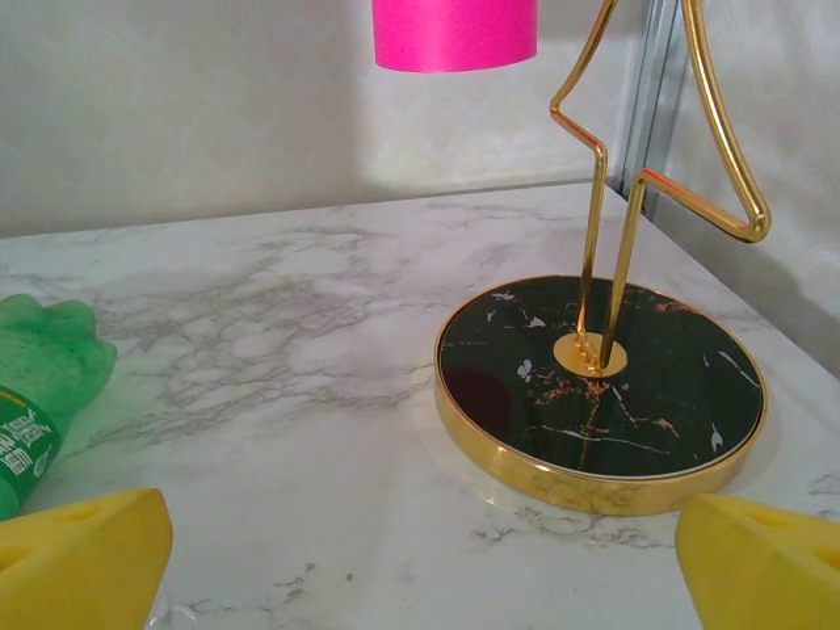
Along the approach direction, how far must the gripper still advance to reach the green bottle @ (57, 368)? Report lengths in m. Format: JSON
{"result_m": 0.128}
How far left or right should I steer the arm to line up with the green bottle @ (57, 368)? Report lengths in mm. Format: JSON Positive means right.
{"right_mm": -164}
